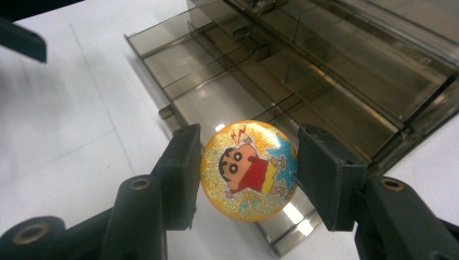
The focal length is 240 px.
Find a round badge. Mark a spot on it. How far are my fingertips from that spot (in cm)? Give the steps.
Where the fingertips would meet: pixel (247, 143), depth: about 11.2 cm
Round badge: pixel (249, 164), depth: about 8.4 cm
Ahead = object depth - fingertip depth = 8.4 - 11.2 = -2.8 cm
Right of the fingertips: about -0.2 cm
Down from the fingertips: about 0.6 cm
Straight-line distance = sqrt(ahead^2 + right^2 + down^2) = sqrt((-2.8)^2 + (-0.2)^2 + 0.6^2) = 2.9 cm
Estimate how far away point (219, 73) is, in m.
0.224
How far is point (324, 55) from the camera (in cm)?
12.1
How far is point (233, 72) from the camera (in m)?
0.220
